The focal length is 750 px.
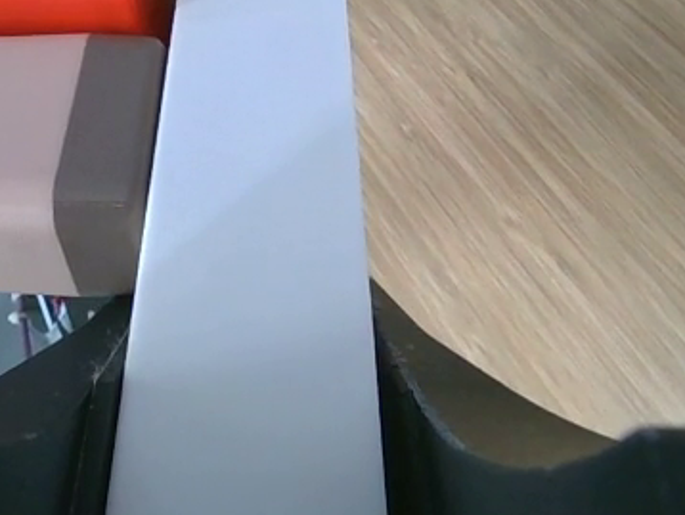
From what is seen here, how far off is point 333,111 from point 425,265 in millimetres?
227

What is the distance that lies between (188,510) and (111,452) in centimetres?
1.1

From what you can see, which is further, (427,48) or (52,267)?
(427,48)

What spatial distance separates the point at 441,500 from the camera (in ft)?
0.23

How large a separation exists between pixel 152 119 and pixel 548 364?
22.2 centimetres

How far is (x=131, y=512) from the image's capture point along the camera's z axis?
0.261 ft

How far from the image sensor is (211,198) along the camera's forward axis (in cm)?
10.2

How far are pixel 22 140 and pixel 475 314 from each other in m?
0.24

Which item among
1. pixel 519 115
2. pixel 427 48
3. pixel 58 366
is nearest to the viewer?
pixel 58 366

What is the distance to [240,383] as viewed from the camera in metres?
0.09

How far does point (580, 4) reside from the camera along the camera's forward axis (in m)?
0.29

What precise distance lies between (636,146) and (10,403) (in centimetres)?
24.9

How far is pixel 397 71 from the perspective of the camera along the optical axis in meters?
0.35

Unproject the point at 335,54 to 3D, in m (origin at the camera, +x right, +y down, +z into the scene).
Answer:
(-0.001, -0.034, 0.123)

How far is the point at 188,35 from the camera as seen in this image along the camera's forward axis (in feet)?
0.39

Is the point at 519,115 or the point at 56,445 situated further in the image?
the point at 519,115

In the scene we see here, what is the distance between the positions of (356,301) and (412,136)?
254 mm

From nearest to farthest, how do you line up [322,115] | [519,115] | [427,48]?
[322,115]
[519,115]
[427,48]

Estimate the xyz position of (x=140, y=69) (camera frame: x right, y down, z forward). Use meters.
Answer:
(-0.033, -0.031, 0.120)

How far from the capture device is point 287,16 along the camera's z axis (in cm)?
12.4

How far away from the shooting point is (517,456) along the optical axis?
0.07 m

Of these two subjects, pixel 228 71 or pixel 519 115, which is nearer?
pixel 228 71

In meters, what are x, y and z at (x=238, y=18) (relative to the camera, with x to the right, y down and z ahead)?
(-0.017, -0.040, 0.122)
